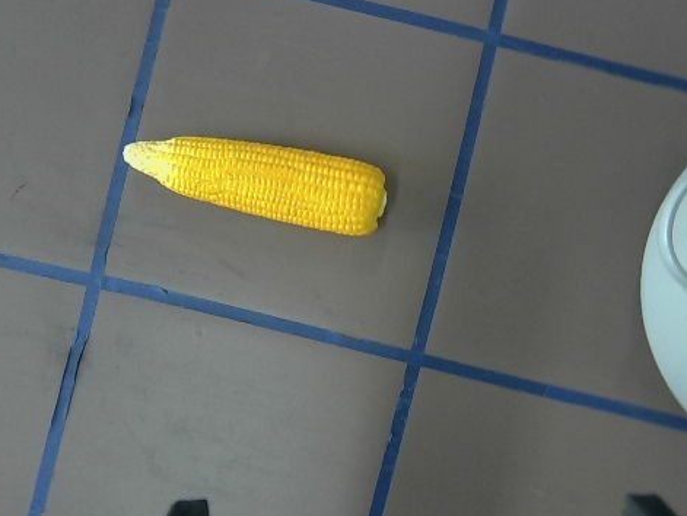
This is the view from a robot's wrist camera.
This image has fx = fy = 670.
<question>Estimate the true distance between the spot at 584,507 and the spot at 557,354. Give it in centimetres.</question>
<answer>~11.3 centimetres</answer>
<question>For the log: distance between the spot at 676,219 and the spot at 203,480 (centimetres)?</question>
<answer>~36.6 centimetres</answer>
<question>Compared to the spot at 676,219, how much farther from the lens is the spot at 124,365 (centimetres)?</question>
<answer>~8.9 centimetres</answer>
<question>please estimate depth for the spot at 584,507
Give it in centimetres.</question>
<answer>~48.4 centimetres</answer>
